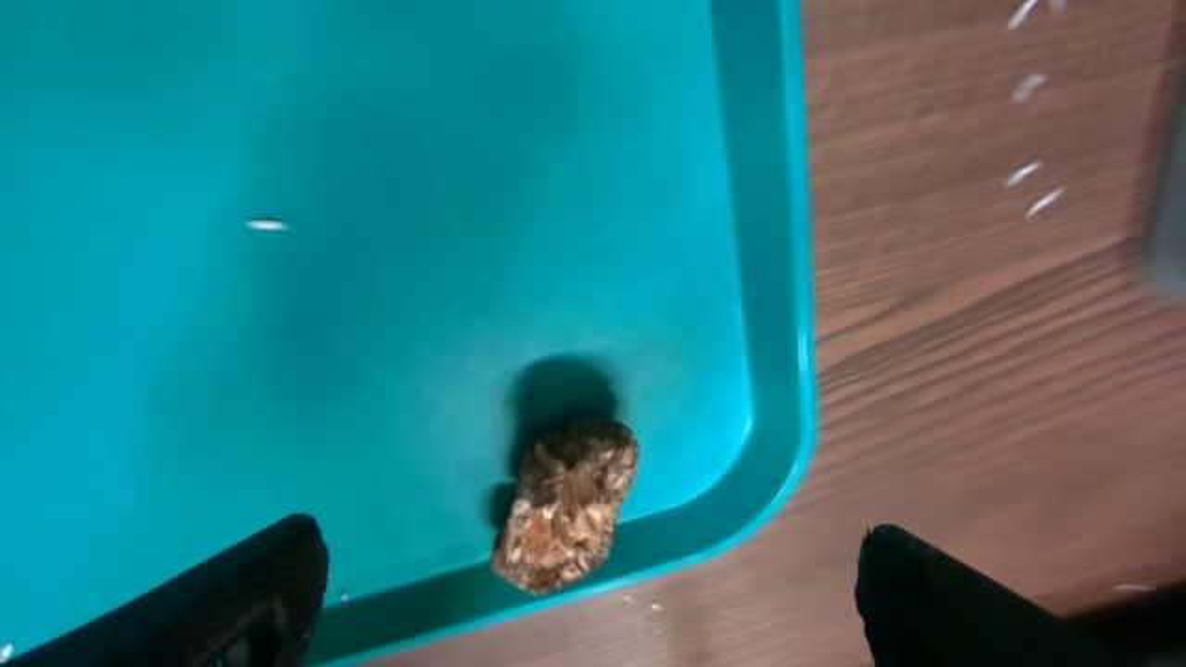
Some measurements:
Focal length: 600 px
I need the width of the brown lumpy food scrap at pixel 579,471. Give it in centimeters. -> Approximately 3.1 centimeters.
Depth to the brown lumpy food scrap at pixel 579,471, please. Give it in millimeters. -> About 164 millimeters.
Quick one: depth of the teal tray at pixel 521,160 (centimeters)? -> I'd say 15.0 centimeters.
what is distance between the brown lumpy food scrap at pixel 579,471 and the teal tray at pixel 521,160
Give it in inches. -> The distance is about 3.3 inches.
